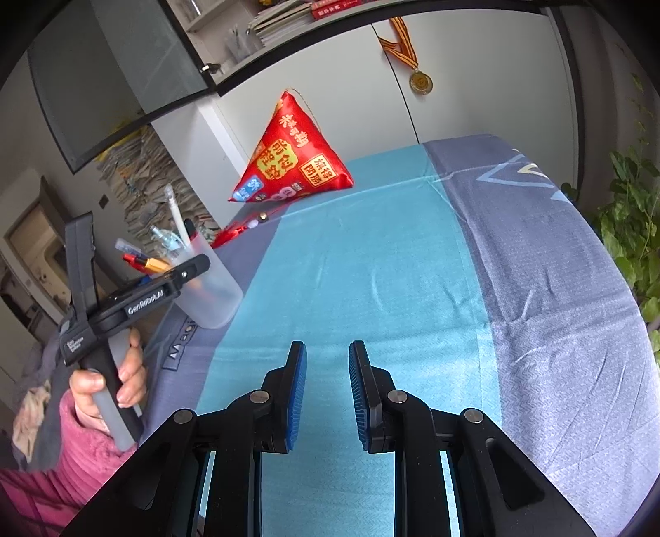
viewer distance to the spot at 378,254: 0.25 metres
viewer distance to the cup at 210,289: 0.26 metres
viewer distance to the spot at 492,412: 0.11 metres
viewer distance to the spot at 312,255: 0.30 metres
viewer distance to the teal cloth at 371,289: 0.22 metres
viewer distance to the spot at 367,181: 0.38 metres
